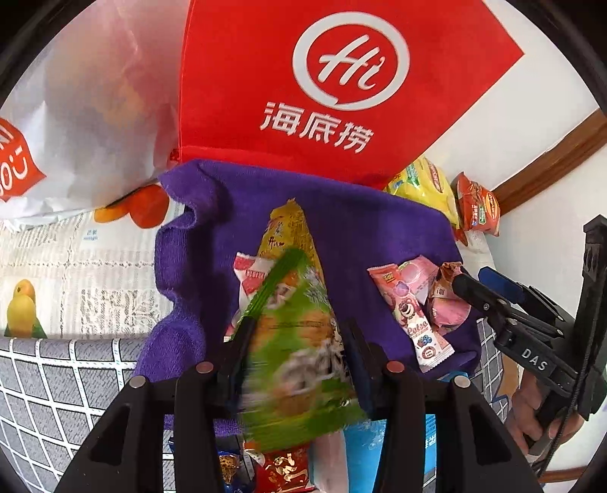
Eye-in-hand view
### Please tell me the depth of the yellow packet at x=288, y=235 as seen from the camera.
154mm.

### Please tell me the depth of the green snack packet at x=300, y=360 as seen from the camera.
87mm.

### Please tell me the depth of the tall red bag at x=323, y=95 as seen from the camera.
138mm.

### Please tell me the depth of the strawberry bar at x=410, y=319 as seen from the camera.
205mm.

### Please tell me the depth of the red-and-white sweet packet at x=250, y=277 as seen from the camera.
151mm.

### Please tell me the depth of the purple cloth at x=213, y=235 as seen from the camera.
185mm.

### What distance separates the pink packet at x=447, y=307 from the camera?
197mm.

